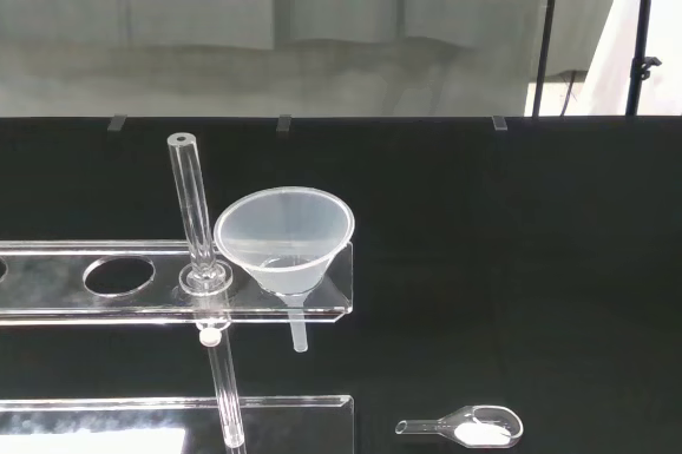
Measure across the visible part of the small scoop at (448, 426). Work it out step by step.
Real span ≈ 10.7 cm
Endpoints: (395, 426), (523, 426)
Span in pixels = 523 − 395 = 128 px
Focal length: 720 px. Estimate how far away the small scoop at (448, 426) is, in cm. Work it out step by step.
Depth = focal length × real span / span in pixels = 720 × 10.7 / 128 = 60.2 cm
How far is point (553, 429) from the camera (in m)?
0.619
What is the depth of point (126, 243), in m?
0.511
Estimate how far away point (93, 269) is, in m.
0.501
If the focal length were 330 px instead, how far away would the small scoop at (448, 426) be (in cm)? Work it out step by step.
Depth = focal length × real span / span in pixels = 330 × 10.7 / 128 = 27.6 cm
